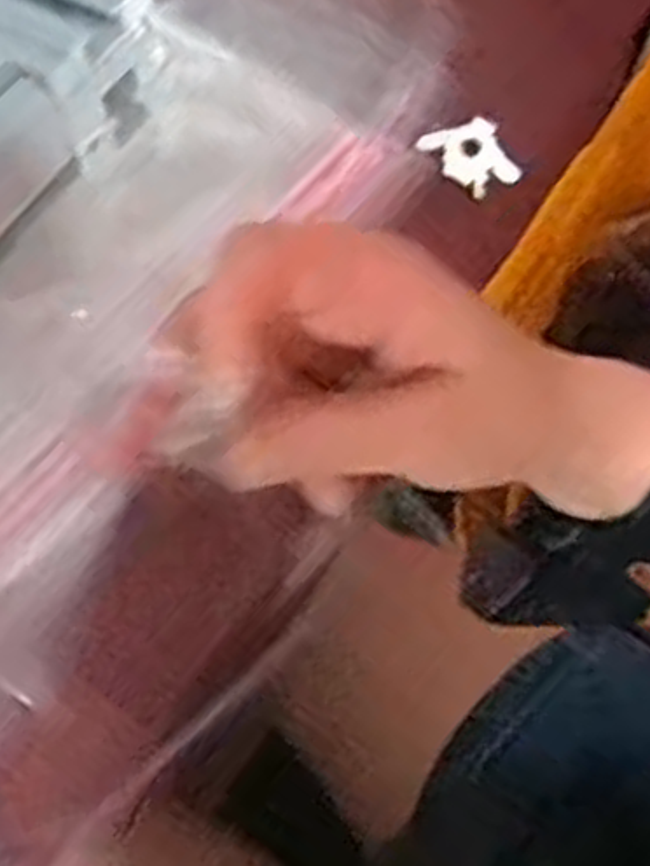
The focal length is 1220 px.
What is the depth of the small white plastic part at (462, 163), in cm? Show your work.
Endpoints: (441, 128), (482, 200)
Actual size: about 4.3 cm
Apparent size = sqrt((482 - 441)^2 + (200 - 128)^2) = 83 px
Depth = focal length * actual size / apparent size = 1220 * 4.3 / 83 = 63.2 cm
